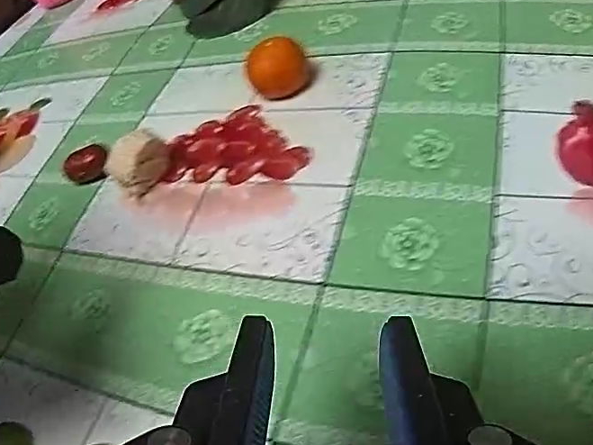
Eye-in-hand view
Input: Can you estimate how wide the pale beige chunk actually is?
Output: I'd estimate 28 mm.
Input: I need the actual distance from the red jujube at pixel (85,164) to the pale beige chunk at pixel (135,161), not the on-screen one.
Output: They're about 47 mm apart.
